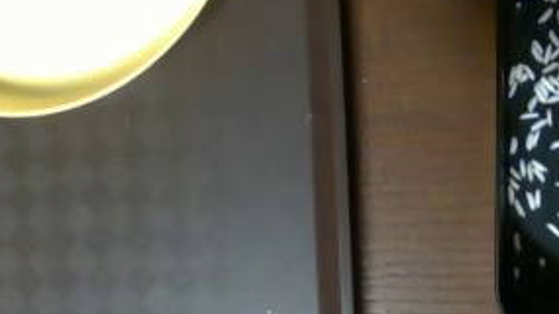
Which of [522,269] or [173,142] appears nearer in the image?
[522,269]

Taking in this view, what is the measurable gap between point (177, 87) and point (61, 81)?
0.050 m

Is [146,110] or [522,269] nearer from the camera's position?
[522,269]

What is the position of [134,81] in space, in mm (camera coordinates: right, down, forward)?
(-59, -31, 260)

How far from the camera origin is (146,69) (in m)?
0.258

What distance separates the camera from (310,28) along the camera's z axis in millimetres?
245

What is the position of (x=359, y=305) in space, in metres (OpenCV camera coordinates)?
(0.031, 0.058, 0.246)

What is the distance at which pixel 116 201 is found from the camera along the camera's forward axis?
26.3cm

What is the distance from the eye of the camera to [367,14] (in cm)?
24.2

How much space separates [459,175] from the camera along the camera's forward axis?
0.237 m

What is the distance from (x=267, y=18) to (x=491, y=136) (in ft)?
0.314

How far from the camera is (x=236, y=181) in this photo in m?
0.252

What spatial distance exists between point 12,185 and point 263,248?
11.2 cm

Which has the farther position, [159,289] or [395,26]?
[159,289]

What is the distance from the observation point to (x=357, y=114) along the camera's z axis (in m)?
0.244

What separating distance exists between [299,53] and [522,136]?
89 mm

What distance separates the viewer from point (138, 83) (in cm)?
26.0
